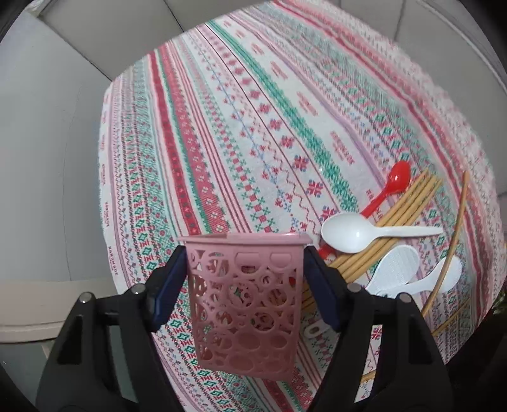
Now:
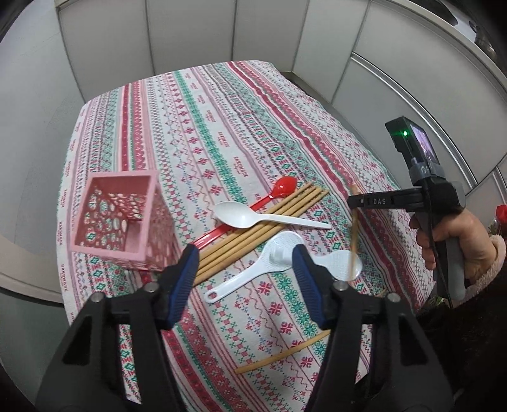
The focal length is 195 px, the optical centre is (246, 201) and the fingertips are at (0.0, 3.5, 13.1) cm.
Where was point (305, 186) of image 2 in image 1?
[420, 175]
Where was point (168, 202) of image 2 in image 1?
[249, 214]
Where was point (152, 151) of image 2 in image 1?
[208, 134]
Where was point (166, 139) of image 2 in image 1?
[224, 111]
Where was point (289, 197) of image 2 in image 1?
[405, 195]
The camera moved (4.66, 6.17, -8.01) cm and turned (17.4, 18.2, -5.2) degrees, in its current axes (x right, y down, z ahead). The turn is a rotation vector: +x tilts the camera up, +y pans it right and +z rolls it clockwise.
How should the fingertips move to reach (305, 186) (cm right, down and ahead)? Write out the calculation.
In image 1: (420, 175)
Lens distortion: large, but it mostly cancels out here
Without the rotation = (420, 175) rotated by (-17.4, -18.2, 5.2) degrees = (331, 245)
Disparity in y = 245 − 186 = 59 px
Pixels from centre = 245 − 201 = 44 px
Depth = (focal length × move down − pixels from centre × move ahead) ÷ disparity = (195 × 6.17 − 44 × (-8.01)) ÷ 59 = (1203.15 − (-352.44)) ÷ 59 = 1555.59 ÷ 59 = 26.4 cm
Right of the camera ≈ 8.3 cm
Down from the camera ≈ -2.2 cm
From the fingertips = (right, down, depth) − fingertips = (8.3, -2.2, 26.4) − (0.0, 3.5, 13.1) = (8.3, -5.7, 13.3) cm
Between the fingers? no
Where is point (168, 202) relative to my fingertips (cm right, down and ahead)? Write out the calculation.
In image 1: (249, 214)
Lens distortion: small
Without the rotation = (249, 214) rotated by (-17.4, -18.2, 5.2) degrees = (178, 277)
Disparity in y = 277 − 202 = 75 px
Pixels from centre = 277 − 201 = 76 px
Depth = (focal length × move down − pixels from centre × move ahead) ÷ disparity = (195 × 6.17 − 76 × (-8.01)) ÷ 75 = (1203.15 − (-608.76)) ÷ 75 = 1811.91 ÷ 75 = 24.2 cm
Right of the camera ≈ -10.1 cm
Down from the camera ≈ 0.1 cm
From the fingertips = (right, down, depth) − fingertips = (-10.1, 0.1, 24.2) − (0.0, 3.5, 13.1) = (-10.1, -3.4, 11.1) cm
Between the fingers? no
